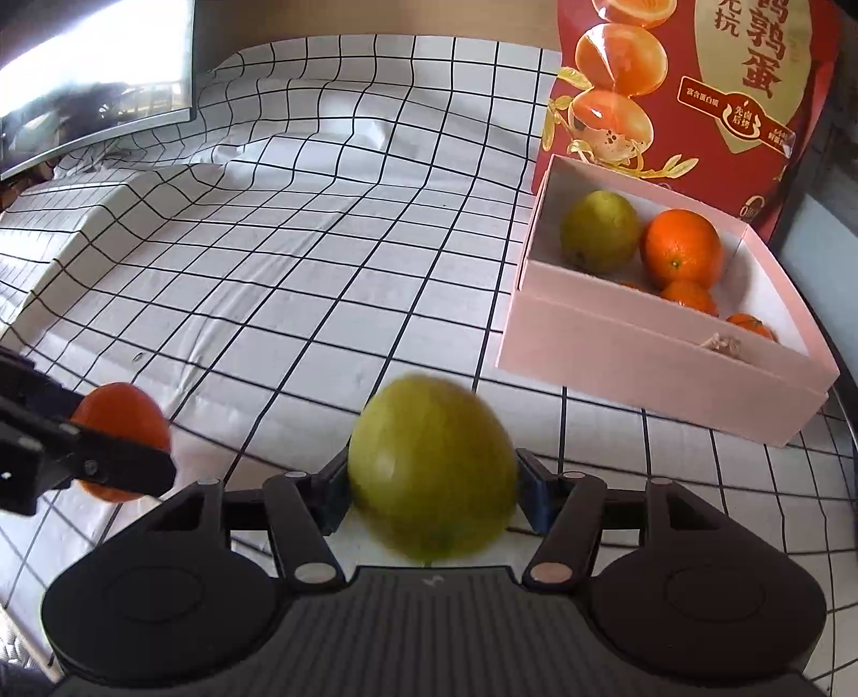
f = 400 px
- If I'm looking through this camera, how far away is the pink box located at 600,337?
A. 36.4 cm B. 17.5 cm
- B
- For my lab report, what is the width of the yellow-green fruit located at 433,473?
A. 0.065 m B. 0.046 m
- B
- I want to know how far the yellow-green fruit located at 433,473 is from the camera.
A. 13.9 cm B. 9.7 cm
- B
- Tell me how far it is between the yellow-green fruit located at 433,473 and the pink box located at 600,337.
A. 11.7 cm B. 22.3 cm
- A
